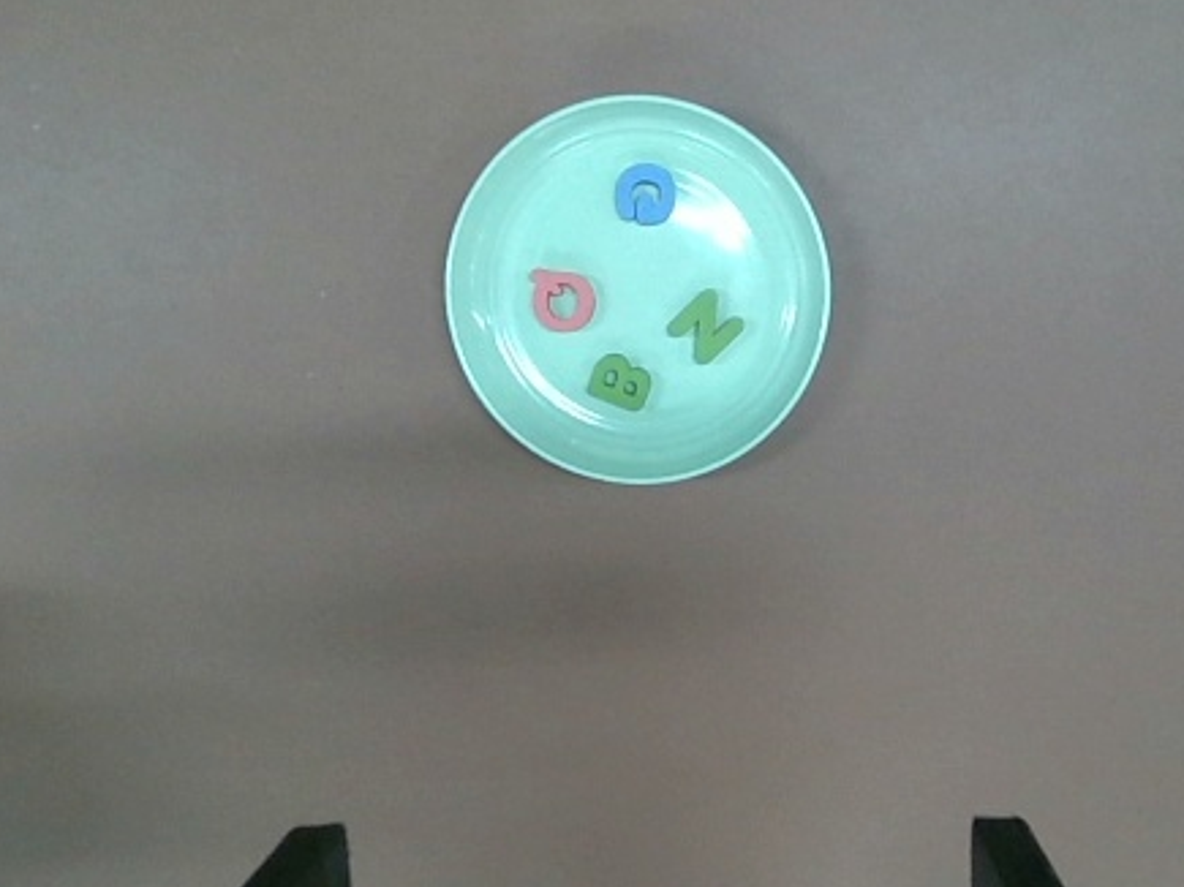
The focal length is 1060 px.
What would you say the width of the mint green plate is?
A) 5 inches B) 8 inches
B
